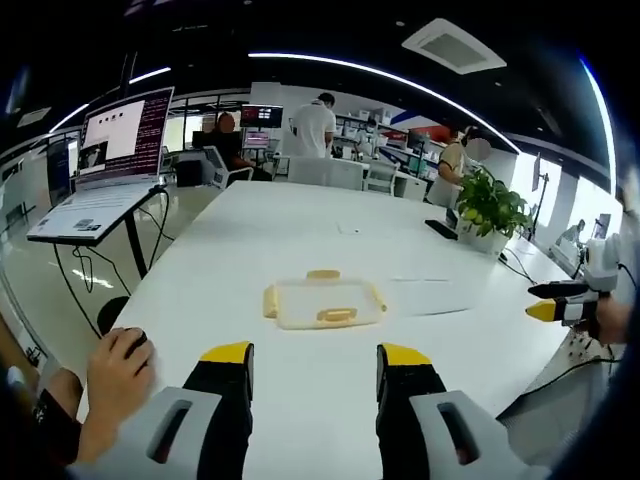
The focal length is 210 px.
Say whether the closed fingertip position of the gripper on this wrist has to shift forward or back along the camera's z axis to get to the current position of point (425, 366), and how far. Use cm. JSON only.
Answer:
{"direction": "back", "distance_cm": 4.9}

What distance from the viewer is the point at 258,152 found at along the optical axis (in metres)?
3.244

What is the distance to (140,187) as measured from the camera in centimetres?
33.6

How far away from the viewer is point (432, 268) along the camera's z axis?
19.75 inches

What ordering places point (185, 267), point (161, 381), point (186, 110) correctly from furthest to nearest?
point (186, 110) → point (185, 267) → point (161, 381)

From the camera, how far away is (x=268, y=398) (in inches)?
7.47

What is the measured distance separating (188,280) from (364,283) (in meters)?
0.341

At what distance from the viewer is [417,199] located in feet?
10.664

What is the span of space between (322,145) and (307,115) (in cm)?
43.8

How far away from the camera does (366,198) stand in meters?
1.048

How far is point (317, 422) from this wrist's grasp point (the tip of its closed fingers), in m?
0.146

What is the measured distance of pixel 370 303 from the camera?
358mm

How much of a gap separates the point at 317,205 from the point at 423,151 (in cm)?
428.4

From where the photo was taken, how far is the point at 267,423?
0.161m

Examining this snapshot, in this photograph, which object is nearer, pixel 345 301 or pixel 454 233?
pixel 345 301

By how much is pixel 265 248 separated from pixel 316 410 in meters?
0.365

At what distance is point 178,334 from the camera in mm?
236

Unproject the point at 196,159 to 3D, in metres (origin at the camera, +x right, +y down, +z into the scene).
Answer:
(-2.404, -1.764, 3.472)

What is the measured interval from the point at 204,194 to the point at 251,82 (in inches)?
146.16

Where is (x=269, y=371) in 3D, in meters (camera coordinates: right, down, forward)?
(-0.058, 0.151, 0.223)

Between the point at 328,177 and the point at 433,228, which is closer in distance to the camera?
the point at 433,228

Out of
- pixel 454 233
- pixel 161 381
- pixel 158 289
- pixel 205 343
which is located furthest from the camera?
pixel 454 233

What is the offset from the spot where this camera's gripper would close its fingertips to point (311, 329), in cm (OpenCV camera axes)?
(-0.5, 6.9, 17.0)

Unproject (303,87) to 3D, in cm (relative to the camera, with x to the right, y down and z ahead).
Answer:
(-35.6, -432.2, 450.4)

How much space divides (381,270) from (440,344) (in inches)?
8.62

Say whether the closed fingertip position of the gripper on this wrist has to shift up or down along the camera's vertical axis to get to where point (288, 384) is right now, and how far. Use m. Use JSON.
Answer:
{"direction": "down", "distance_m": 0.111}

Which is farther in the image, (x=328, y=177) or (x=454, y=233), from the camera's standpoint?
(x=328, y=177)
